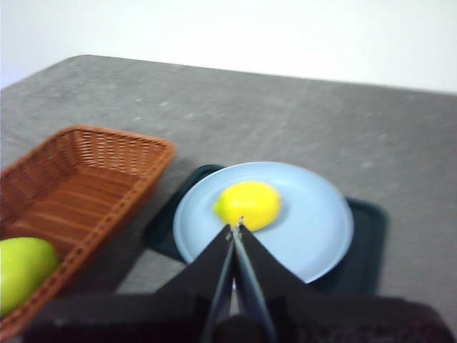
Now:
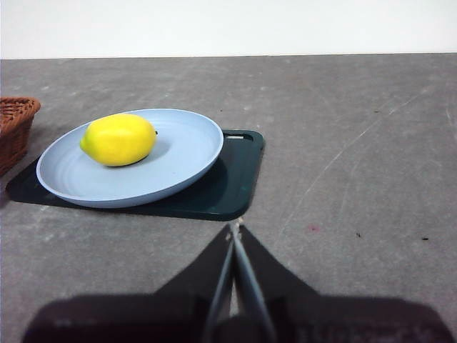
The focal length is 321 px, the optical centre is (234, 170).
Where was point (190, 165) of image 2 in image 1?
[312, 243]
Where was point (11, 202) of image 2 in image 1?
[147, 250]
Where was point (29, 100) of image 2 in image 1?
[166, 145]
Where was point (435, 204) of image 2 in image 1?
out of view
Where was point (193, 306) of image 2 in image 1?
on the gripper
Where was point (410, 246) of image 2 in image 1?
out of view
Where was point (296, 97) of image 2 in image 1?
[423, 157]
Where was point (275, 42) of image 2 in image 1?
[399, 73]
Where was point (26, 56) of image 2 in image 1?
[143, 58]
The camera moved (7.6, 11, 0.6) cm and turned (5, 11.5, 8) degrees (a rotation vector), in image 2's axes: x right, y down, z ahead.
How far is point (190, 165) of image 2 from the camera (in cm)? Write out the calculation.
Same point in image 1: (312, 243)
Lens distortion: small
With the camera's turn undone = (312, 243) rotated by (-5, -11.5, -8) degrees = (258, 263)
Shift in y = 263 - 165 = 98 px
Pixels from centre = 263 - 170 = 93 px
Depth = (focal length * move down - pixels from centre * move ahead) / shift = (321 * 11 - 93 * 0.6) / 98 = (3531 - 55.8) / 98 = 3475.2 / 98 = 35.5 cm
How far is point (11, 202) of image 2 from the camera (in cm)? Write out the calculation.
Same point in image 1: (147, 250)
Lens distortion: small
With the camera's turn undone = (147, 250) rotated by (-5, -11.5, -8) degrees = (85, 306)
Shift in y = 306 - 202 = 104 px
Pixels from centre = 306 - 170 = 136 px
Depth = (focal length * move down - pixels from centre * move ahead) / shift = (321 * 11 - 136 * 0.6) / 104 = (3531 - 81.6) / 104 = 3449.4 / 104 = 33.2 cm
